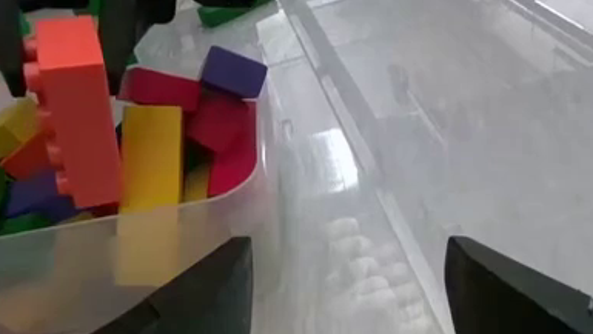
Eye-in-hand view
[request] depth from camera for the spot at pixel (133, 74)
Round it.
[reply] 9 in.
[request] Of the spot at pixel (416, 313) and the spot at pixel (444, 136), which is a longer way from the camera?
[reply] The spot at pixel (444, 136).
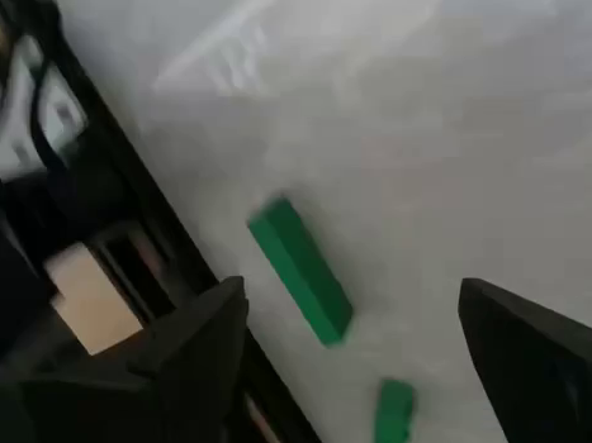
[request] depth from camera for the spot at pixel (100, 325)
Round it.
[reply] 13 in.
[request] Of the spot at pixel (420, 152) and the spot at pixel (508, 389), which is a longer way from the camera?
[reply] The spot at pixel (420, 152).
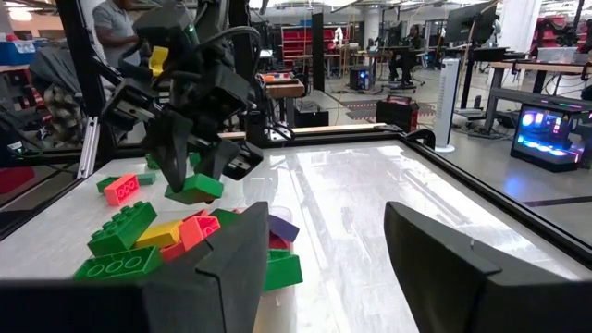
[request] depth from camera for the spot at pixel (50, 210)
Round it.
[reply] 20 in.
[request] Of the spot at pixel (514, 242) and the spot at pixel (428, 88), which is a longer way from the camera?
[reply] The spot at pixel (428, 88).
